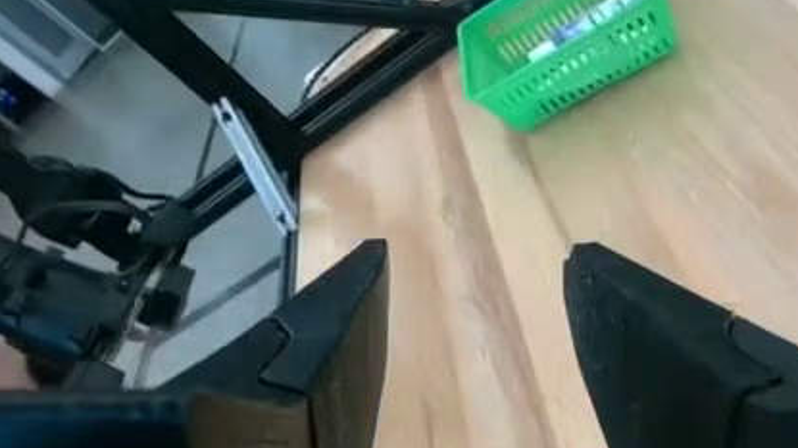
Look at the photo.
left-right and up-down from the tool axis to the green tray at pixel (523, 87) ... right: 0.06 meters, down: 0.05 meters
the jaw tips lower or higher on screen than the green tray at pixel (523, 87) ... lower
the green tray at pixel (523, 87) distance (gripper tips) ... 0.34 meters
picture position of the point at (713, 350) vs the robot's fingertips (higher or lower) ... lower
